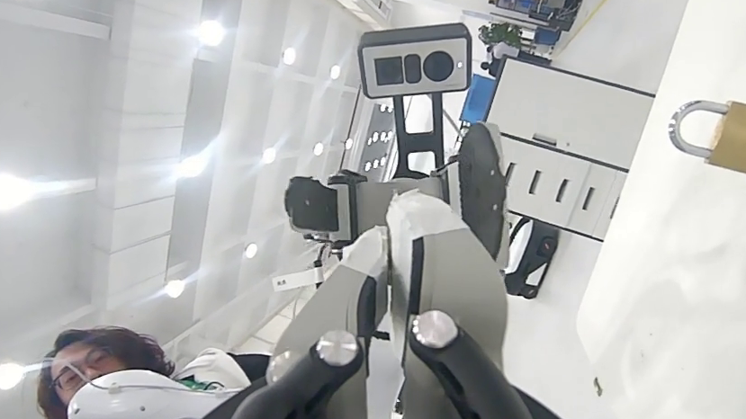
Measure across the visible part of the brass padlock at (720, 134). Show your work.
Physical size ≈ 4.3 cm
Opposite edges: (713, 164), (729, 102)
Size in the image = sqrt((729 - 713)^2 + (164 - 102)^2) = 64 px
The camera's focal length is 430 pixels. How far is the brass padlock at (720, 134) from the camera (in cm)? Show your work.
Distance = focal length * physical size / size in the image = 430 * 4.3 / 64 = 28.9 cm
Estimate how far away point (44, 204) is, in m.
3.197
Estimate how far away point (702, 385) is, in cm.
28.4
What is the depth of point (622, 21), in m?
3.592
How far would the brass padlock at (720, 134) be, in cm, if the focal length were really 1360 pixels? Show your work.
Distance = focal length * physical size / size in the image = 1360 * 4.3 / 64 = 91.4 cm
